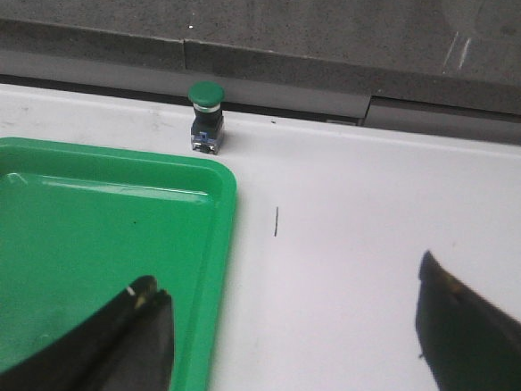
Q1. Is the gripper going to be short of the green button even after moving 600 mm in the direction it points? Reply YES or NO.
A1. NO

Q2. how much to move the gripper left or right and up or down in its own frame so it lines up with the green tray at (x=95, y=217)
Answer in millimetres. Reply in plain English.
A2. The alignment correction needed for the green tray at (x=95, y=217) in the tool frame is 188 mm to the left and 112 mm down.

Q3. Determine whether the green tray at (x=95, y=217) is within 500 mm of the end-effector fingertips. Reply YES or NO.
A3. YES

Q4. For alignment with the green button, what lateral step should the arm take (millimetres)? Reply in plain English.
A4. Measured left/right from the fingertips, the green button sits 88 mm to the left.

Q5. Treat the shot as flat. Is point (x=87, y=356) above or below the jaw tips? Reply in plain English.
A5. Point (x=87, y=356) appears below the jaw tips in the shot.

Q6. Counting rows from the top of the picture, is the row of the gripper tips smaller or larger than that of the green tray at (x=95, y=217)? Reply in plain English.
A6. The row number is larger for the gripper tips.

